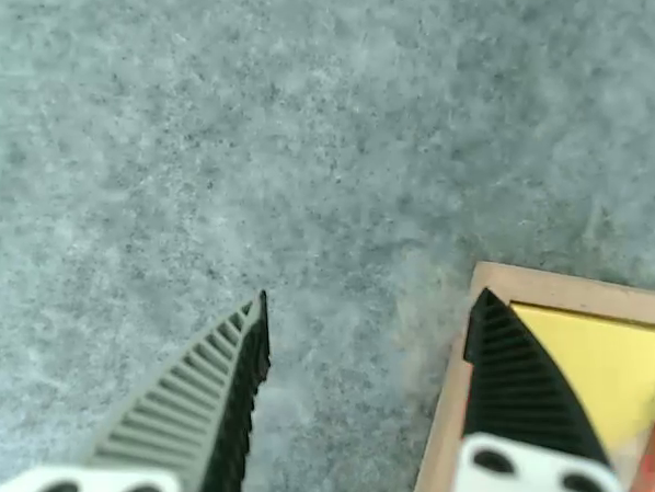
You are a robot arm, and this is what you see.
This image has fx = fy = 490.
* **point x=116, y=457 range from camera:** 8 cm
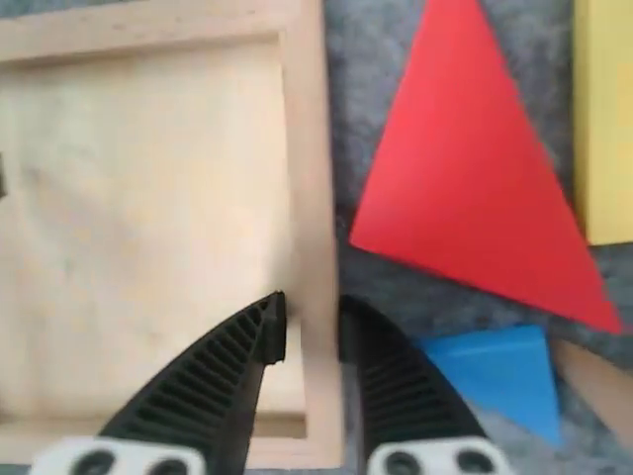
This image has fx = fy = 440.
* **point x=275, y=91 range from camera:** 11 cm
